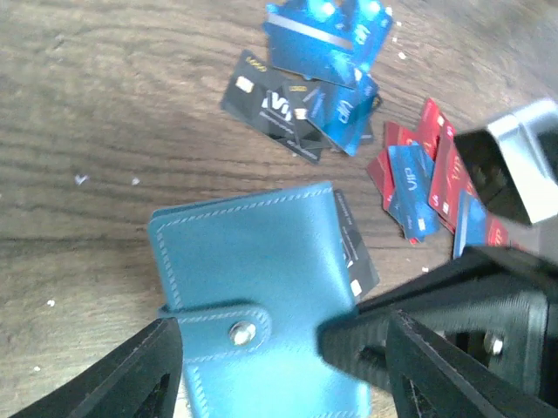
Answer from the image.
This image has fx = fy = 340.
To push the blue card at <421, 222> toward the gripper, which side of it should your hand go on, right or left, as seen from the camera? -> right
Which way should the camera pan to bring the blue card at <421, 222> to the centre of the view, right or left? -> right
